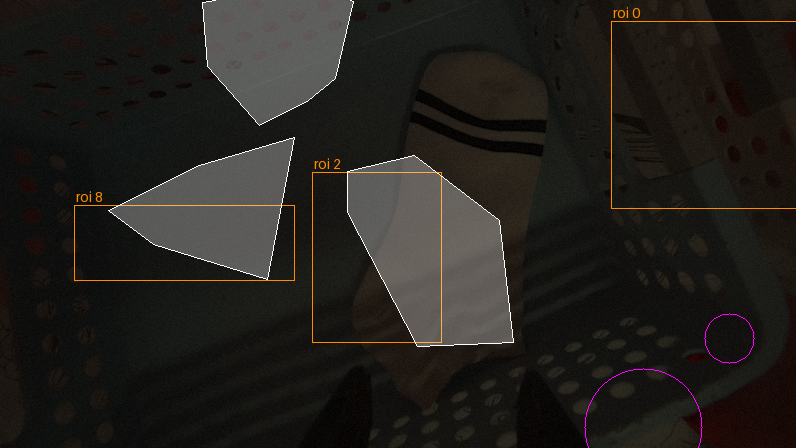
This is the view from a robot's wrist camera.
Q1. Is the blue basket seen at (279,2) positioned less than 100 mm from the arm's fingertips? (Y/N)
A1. N

